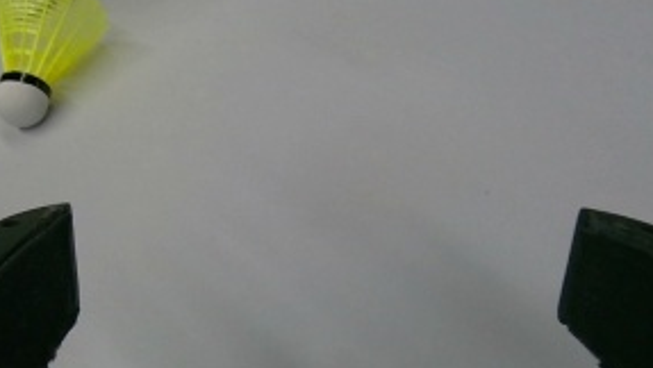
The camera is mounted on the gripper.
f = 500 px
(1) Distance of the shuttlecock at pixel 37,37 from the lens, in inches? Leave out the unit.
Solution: 9.8
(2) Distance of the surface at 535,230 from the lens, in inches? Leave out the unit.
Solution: 7.7
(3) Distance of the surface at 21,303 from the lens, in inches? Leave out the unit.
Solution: 2.2
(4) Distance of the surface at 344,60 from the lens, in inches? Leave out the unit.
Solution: 10.7
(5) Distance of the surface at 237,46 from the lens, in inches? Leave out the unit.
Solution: 11.4
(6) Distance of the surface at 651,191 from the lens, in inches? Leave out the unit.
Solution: 8.0
